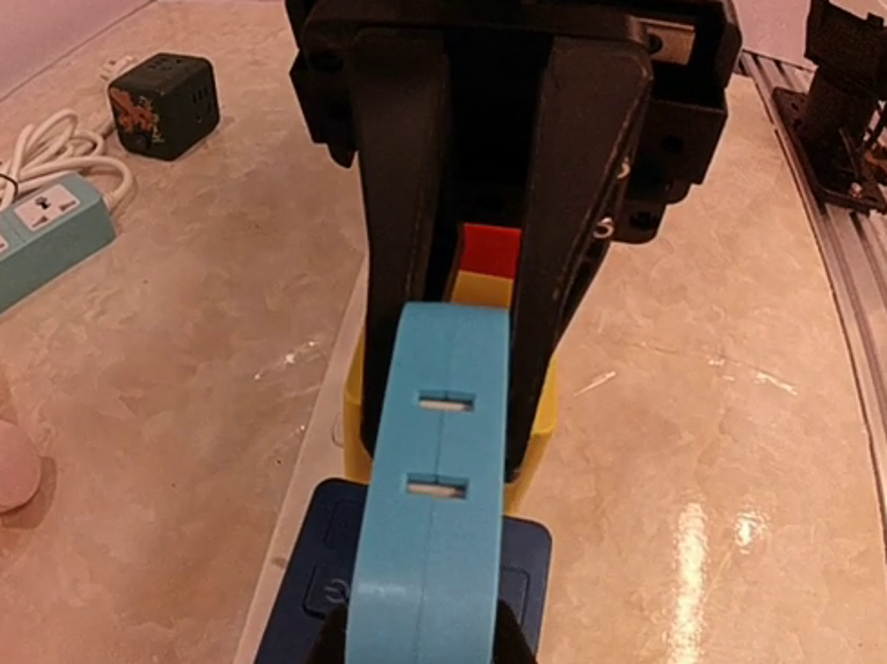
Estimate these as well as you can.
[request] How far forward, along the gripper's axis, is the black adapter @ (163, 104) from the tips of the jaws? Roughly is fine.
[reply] 35 cm from the fingertips.
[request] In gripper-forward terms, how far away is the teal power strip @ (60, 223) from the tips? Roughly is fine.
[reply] Still 25 cm.
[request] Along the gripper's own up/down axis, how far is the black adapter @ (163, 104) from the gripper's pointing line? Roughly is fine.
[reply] 4 cm up.
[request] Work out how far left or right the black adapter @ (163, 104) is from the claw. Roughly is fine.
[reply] Around 16 cm left.
